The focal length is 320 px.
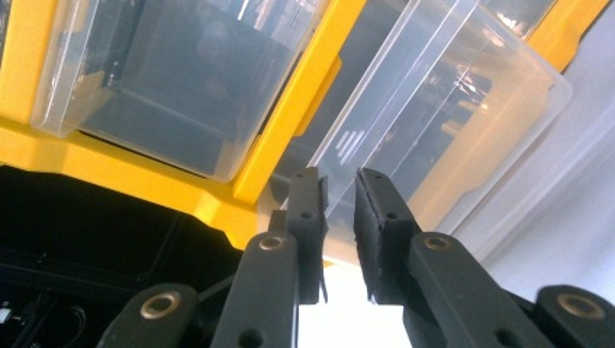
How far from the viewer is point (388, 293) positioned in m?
0.08

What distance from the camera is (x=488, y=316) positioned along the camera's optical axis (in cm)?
4.7

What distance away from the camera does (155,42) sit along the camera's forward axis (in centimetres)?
13.1

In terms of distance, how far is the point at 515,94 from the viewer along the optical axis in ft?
0.49

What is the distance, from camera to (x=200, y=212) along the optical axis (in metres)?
0.15

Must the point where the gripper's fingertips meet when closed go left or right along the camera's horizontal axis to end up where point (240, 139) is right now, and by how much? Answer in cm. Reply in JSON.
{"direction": "left", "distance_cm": 4.2}

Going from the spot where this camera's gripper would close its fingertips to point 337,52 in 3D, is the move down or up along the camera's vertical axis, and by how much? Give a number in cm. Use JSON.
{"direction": "up", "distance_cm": 5.8}

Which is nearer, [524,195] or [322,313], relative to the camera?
[524,195]

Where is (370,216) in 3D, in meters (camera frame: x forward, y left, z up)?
(0.077, -0.015, -0.011)

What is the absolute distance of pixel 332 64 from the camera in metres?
0.14

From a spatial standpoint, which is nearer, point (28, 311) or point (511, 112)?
point (511, 112)

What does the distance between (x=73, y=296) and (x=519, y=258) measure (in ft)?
4.23

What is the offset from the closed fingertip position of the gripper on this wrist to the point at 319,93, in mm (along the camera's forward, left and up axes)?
(28, 4, 44)

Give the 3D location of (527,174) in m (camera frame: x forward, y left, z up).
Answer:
(0.154, -0.108, 0.000)

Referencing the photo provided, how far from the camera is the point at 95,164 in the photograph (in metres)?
0.14

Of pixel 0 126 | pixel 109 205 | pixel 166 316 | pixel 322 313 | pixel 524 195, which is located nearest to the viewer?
pixel 166 316

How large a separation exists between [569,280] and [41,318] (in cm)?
132.4

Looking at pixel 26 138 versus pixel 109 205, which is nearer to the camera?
pixel 26 138

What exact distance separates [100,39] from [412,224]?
127 millimetres

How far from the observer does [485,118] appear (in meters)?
0.16

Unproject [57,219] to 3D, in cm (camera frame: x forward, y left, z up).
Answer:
(91.5, 73.4, -13.5)

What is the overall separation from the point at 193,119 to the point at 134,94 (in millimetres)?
27

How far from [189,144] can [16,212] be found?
1.07m

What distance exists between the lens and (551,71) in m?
0.14

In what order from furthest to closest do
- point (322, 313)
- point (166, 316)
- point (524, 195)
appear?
point (322, 313), point (524, 195), point (166, 316)

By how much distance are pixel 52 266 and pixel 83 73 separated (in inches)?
46.23

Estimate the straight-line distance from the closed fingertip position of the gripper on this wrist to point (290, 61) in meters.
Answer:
0.06
